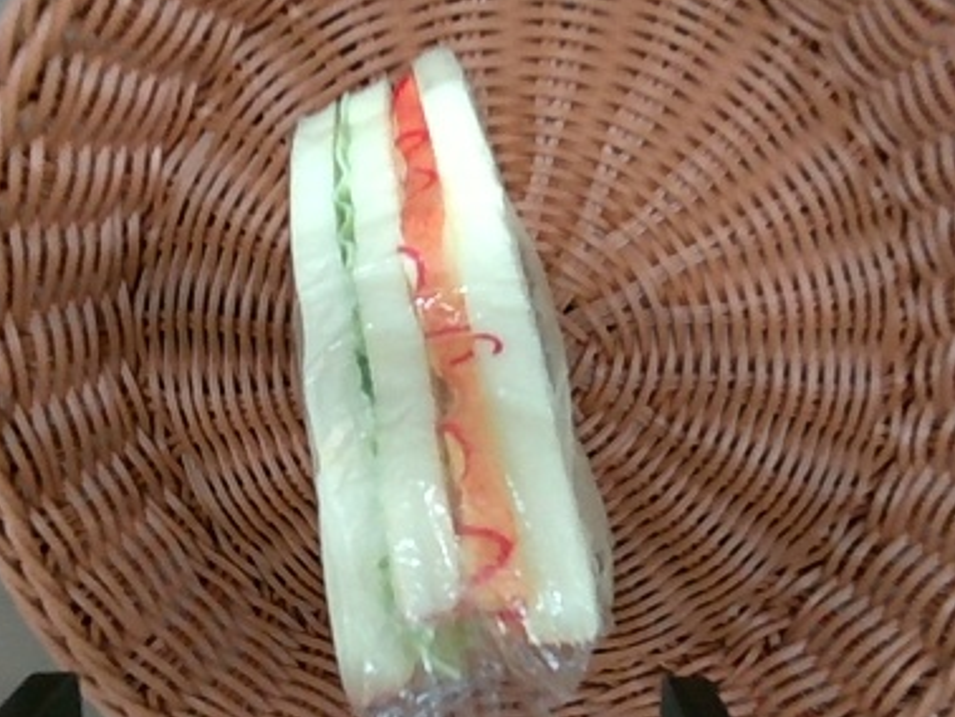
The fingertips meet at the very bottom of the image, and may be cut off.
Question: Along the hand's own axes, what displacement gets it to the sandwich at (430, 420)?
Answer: 0.8 cm right, 4.0 cm up and 3.1 cm forward

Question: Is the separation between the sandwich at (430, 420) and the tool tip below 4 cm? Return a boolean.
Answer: false

